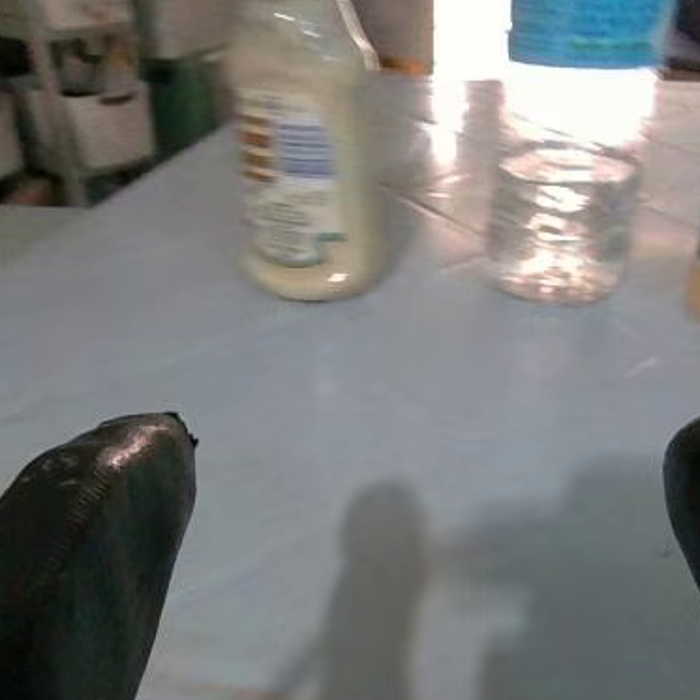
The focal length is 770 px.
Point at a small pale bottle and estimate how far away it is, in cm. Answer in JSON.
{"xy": [301, 57], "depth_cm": 26.3}
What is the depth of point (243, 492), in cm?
22.0
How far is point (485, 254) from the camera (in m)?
0.366
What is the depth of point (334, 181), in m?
0.290
